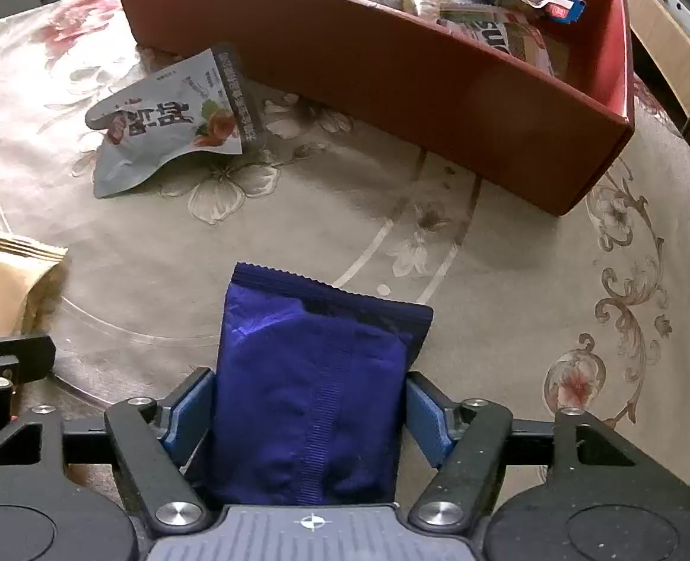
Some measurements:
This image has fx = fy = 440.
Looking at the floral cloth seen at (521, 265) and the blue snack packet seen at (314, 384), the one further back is the floral cloth.
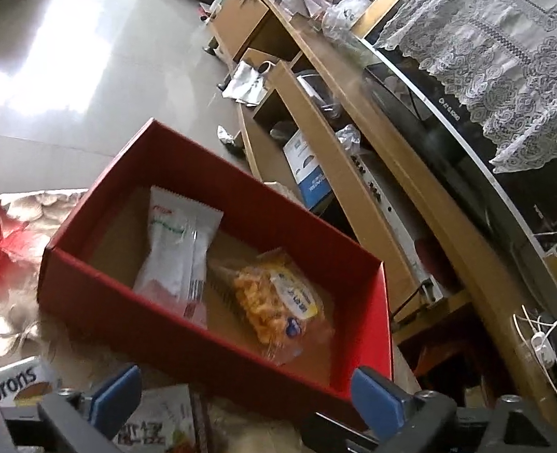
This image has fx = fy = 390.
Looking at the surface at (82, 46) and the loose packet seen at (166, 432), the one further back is the surface at (82, 46).
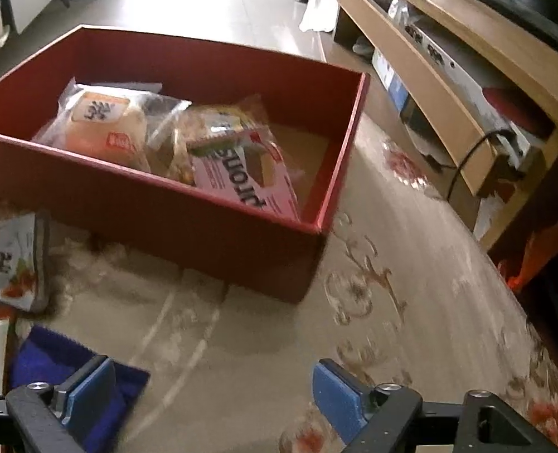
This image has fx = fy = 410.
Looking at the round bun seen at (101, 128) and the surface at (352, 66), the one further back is the surface at (352, 66).
